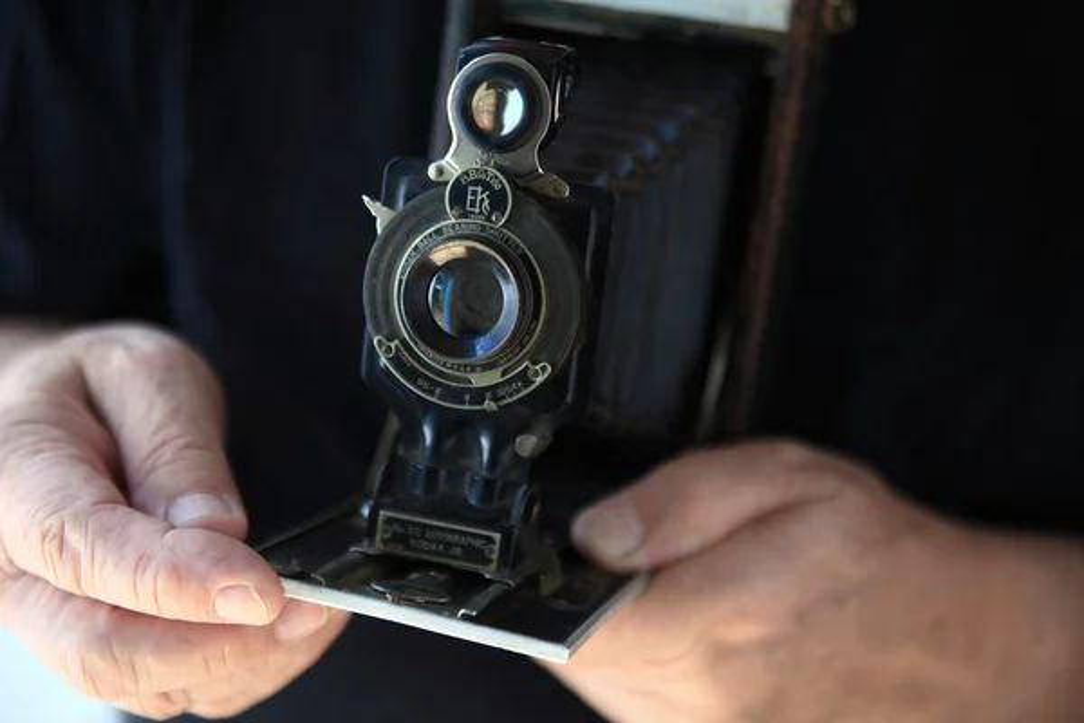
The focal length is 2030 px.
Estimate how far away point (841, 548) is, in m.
0.503
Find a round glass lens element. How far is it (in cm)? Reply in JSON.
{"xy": [467, 297], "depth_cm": 43.7}
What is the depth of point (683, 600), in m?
0.486
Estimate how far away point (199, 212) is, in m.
0.585
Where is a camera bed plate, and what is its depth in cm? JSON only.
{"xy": [448, 593], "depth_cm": 43.4}
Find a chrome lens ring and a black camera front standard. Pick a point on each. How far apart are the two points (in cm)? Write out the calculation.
Chrome lens ring: at (463, 300), depth ≈ 43.8 cm
Black camera front standard: at (476, 375), depth ≈ 44.1 cm
Difference across the image ≈ 1.6 cm
Depth difference = 44.1 - 43.8 = 0.3 cm
Straight-line distance = sqrt(difference across the image^2 + depth difference^2) = sqrt(1.6^2 + 0.3^2) = 1.6 cm
